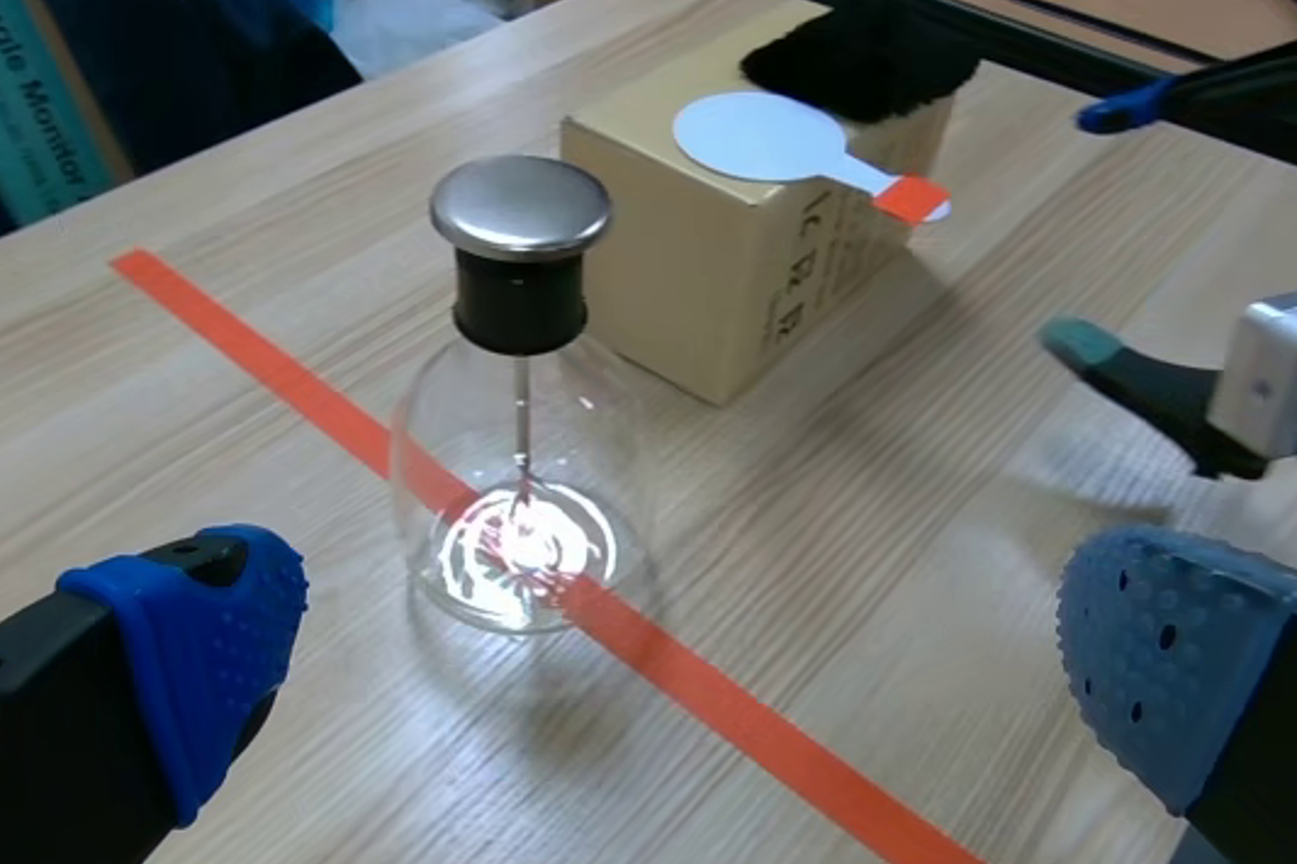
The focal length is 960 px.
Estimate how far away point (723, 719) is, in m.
0.33
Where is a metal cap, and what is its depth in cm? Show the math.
Pixel: (507, 205)
Opposite edges: (431, 209), (609, 209)
Size in pixels = 609 - 431 = 178 px
Real size ≈ 4.7 cm
Distance = focal length × real size / size in pixels = 960 × 4.7 / 178 = 25.3 cm
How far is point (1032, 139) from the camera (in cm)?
59.1
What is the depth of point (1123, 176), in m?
0.57
